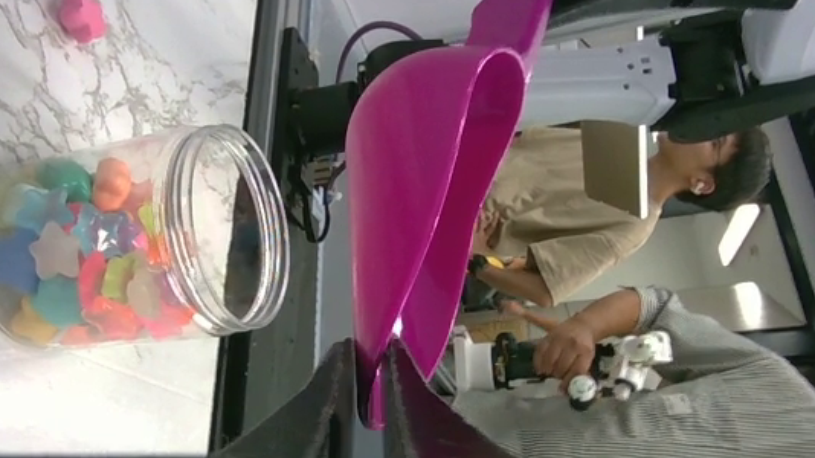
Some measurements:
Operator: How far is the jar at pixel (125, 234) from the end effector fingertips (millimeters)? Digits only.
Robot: 124
